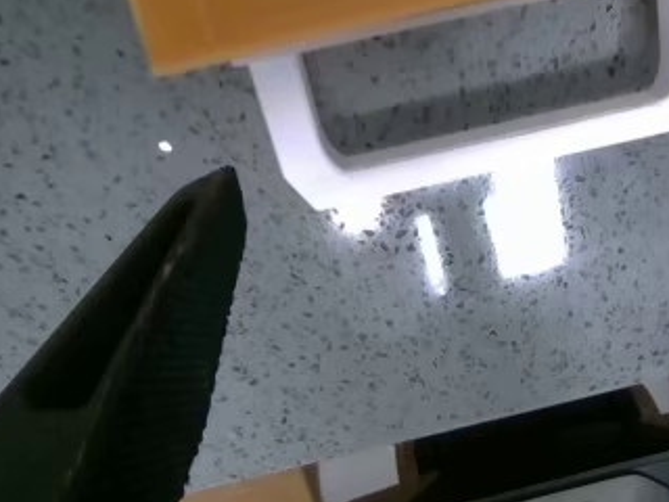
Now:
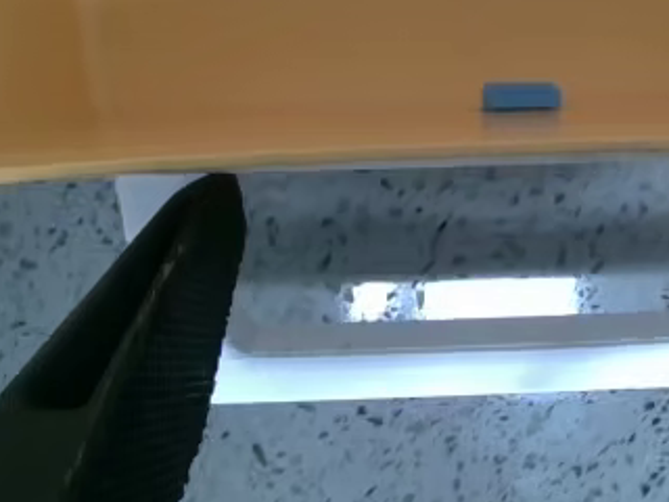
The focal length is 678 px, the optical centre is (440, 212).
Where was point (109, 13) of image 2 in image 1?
out of view
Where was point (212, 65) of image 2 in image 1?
out of view
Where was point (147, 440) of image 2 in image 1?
on the gripper
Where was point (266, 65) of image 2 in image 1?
out of view
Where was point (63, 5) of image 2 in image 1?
out of view
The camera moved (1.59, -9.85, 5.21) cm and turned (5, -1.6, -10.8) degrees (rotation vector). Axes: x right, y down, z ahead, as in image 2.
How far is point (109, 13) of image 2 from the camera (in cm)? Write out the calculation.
In image 1: out of view, so can't triangulate
Depth ~ 14.6 cm
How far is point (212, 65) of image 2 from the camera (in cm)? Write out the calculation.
In image 1: out of view, so can't triangulate
Depth ~ 14.8 cm
